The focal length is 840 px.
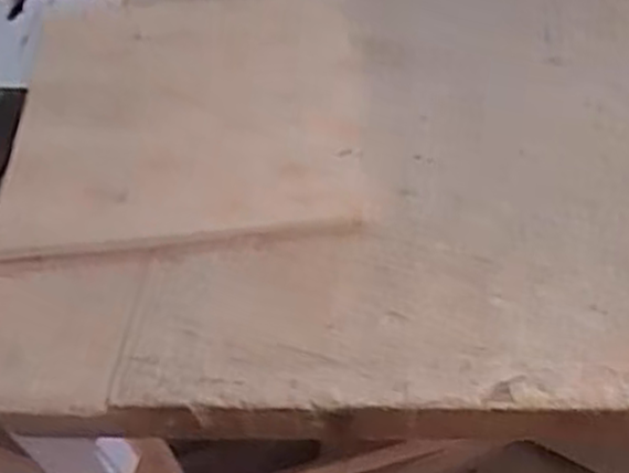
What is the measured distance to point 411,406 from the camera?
62.5 centimetres

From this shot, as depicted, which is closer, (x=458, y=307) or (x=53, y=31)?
(x=458, y=307)

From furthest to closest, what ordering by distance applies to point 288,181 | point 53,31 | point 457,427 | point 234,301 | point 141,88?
1. point 53,31
2. point 141,88
3. point 288,181
4. point 234,301
5. point 457,427

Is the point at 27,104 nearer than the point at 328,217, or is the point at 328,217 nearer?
the point at 328,217

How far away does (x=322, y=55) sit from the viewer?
0.911m

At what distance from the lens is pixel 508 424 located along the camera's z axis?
2.076 ft

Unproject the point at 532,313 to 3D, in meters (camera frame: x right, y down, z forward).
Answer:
(0.178, 0.063, 0.670)

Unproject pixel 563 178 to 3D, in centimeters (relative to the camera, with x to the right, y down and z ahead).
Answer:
(23.3, -5.5, 76.7)

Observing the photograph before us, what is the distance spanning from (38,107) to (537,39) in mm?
541

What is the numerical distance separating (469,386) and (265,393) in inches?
6.20

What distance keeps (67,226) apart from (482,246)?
382 mm

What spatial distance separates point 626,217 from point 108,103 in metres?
0.542

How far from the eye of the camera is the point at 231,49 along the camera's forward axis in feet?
3.074

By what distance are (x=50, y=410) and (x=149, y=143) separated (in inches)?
11.70

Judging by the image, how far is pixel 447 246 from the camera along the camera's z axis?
0.736 metres

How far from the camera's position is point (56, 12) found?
106.5 centimetres

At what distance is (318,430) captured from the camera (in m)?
0.667

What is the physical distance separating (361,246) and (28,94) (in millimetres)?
423

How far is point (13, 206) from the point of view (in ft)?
2.780

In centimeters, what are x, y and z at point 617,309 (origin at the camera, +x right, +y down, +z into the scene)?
(24.8, 6.0, 66.1)

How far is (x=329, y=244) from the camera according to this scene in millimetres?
756

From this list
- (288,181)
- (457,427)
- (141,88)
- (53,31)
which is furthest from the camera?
(53,31)

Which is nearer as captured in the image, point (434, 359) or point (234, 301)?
point (434, 359)
